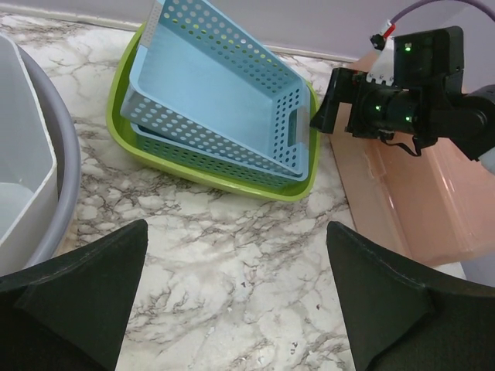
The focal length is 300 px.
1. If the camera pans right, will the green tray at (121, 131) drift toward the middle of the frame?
no
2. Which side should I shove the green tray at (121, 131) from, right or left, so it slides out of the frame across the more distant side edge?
left
